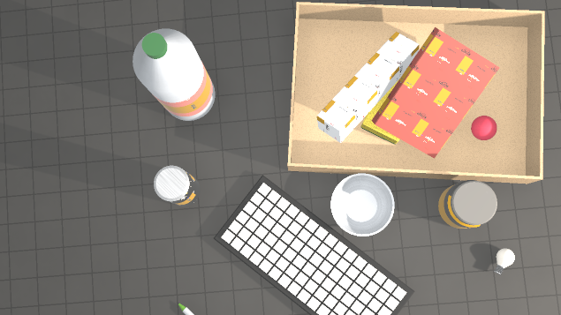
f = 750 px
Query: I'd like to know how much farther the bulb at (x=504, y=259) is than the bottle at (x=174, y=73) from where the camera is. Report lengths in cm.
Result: 19.0 centimeters.
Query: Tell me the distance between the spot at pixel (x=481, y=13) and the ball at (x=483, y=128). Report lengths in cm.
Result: 17.9 centimeters.
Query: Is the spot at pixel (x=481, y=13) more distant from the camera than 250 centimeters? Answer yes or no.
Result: No.
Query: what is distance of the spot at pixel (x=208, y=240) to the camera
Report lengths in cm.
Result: 120.9 centimeters.
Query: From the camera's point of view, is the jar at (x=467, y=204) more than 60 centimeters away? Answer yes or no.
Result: Yes.
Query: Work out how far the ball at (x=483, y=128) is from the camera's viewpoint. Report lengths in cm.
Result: 118.0 centimeters.
